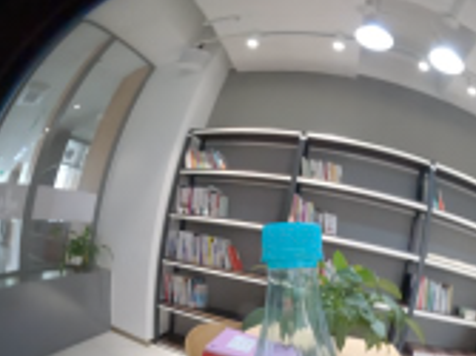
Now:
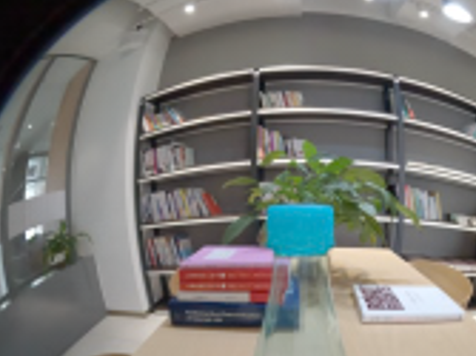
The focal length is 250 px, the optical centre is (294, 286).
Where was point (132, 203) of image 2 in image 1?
[159, 234]
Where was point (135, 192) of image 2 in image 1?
[164, 224]
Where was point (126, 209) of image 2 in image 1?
[153, 239]
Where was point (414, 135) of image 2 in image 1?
[440, 225]
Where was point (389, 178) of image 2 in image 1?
[407, 266]
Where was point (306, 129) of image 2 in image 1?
[339, 205]
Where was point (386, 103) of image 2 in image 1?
[419, 190]
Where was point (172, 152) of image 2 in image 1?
[208, 196]
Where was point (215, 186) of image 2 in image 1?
[242, 241]
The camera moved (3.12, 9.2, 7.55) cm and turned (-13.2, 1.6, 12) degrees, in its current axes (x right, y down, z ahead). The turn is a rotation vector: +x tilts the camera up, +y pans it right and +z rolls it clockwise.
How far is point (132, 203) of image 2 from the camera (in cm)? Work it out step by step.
In image 1: (159, 234)
Lens distortion: too large to triangulate
Depth ~ 170.6 cm
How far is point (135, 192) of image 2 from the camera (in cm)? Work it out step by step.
In image 1: (164, 224)
Lens distortion: too large to triangulate
Depth ~ 169.2 cm
